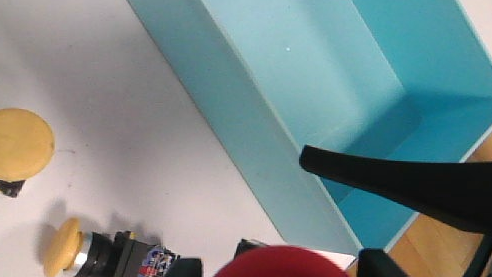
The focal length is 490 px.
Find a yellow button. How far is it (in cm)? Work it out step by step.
Pixel: (12, 141)
Edge pixels: (12, 108), (12, 181)
Size in the image = 181 - 108 = 73 px
Physical size ≈ 3.8 cm
Depth = focal length × physical size / size in the image = 490 × 3.8 / 73 = 25.5 cm
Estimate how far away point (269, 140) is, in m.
0.341
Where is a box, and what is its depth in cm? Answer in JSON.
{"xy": [309, 26], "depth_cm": 47.6}
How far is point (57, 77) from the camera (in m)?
0.347
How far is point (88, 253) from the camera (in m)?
0.306
